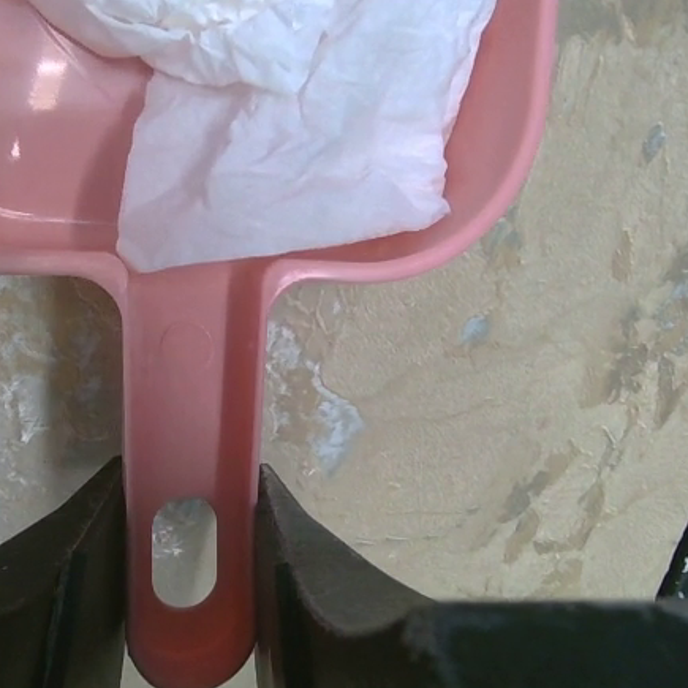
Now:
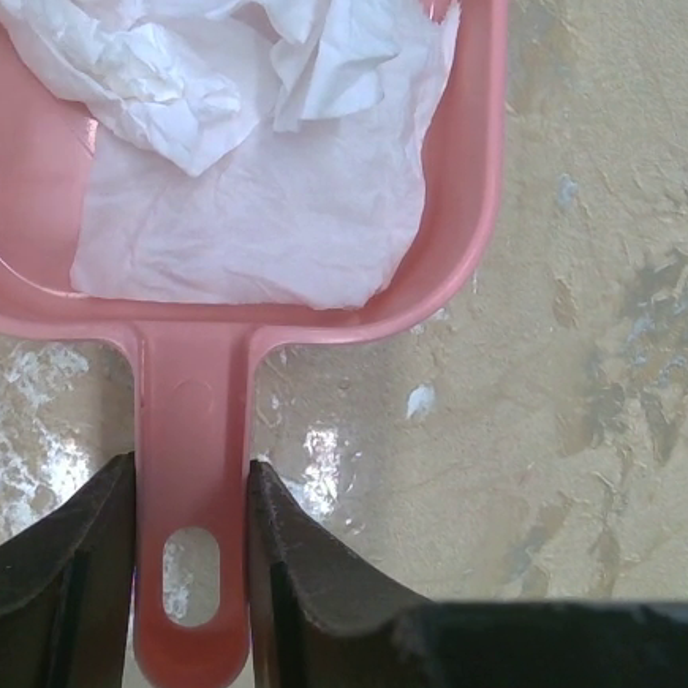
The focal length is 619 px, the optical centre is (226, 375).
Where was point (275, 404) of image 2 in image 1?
[336, 308]
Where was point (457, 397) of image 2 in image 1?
[508, 333]
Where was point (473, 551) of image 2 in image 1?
[484, 488]
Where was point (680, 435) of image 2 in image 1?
[680, 402]
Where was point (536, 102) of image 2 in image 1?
[657, 36]
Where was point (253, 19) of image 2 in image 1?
out of view
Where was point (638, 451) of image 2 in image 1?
[643, 412]
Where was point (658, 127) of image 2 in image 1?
out of view
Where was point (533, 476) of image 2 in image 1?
[553, 423]
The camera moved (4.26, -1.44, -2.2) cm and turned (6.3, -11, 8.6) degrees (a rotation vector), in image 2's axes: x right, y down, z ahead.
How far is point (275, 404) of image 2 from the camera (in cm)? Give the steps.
Match in image 1: (336, 308)
Lens distortion: small
Without the rotation = (336, 308) rotated by (-6.3, 11, -8.6) degrees = (456, 349)
Disparity in x = 456 - 275 = 181 px
Pixels from centre = 456 - 226 = 230 px
Depth = (focal length × move right - pixels from centre × move ahead) / disparity = (619 × 4.26 - 230 × (-2.2)) / 181 = (2636.94 - (-506)) / 181 = 3142.94 / 181 = 17.4 cm
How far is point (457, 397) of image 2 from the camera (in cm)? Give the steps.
Match in image 1: (508, 333)
Lens distortion: small
Without the rotation = (508, 333) rotated by (-6.3, 11, -8.6) degrees = (659, 344)
Disparity in x = 659 - 457 = 202 px
Pixels from centre = 659 - 226 = 433 px
Depth = (focal length × move right - pixels from centre × move ahead) / disparity = (619 × 4.26 - 433 × (-2.2)) / 202 = (2636.94 - (-952.6)) / 202 = 3589.54 / 202 = 17.8 cm
